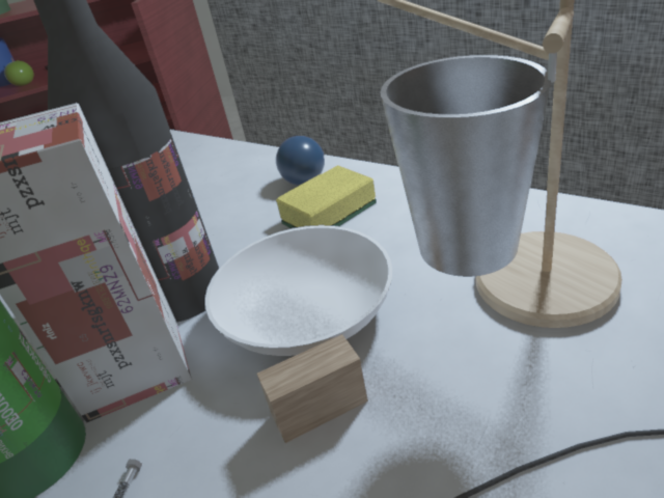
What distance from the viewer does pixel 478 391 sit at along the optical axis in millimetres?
377

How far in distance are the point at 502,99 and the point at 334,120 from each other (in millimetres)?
700

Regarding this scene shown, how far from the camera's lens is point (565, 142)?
0.766 metres

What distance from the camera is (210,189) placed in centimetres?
68.9

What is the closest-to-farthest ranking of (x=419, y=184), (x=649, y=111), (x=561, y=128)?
1. (x=419, y=184)
2. (x=561, y=128)
3. (x=649, y=111)

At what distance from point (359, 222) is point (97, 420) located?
0.296 meters

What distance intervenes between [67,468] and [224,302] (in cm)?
15.9

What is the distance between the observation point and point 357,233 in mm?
490

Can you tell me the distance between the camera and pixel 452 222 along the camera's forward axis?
28.8cm

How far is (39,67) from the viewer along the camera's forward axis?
1556mm

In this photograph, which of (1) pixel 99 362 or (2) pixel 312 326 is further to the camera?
(2) pixel 312 326

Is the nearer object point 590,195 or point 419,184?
point 419,184

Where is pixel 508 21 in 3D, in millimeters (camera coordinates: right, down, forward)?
(233, -299, 719)

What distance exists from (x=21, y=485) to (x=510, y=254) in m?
0.335

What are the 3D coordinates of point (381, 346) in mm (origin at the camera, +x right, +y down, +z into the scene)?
(38, 75, 428)

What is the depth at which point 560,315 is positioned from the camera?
40.3 centimetres

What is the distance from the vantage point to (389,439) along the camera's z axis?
360mm

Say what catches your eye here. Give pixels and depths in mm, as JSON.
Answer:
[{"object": "cup", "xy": [467, 155], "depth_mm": 257}, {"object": "bowl", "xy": [299, 289], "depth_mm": 494}, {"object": "box", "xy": [62, 255], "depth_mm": 348}, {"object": "block", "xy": [313, 387], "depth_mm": 357}]
